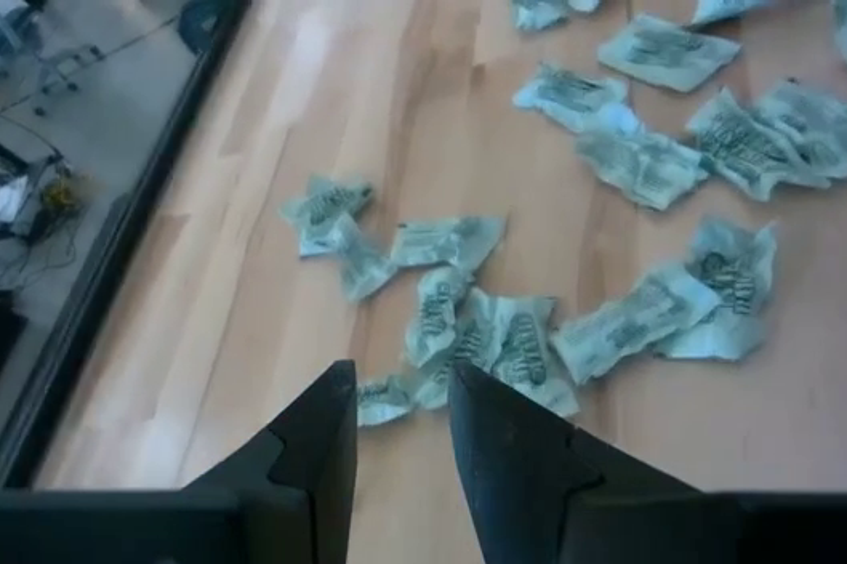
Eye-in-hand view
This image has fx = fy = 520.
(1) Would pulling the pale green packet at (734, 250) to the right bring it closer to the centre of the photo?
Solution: no
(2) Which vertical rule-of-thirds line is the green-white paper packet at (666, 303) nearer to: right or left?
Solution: right
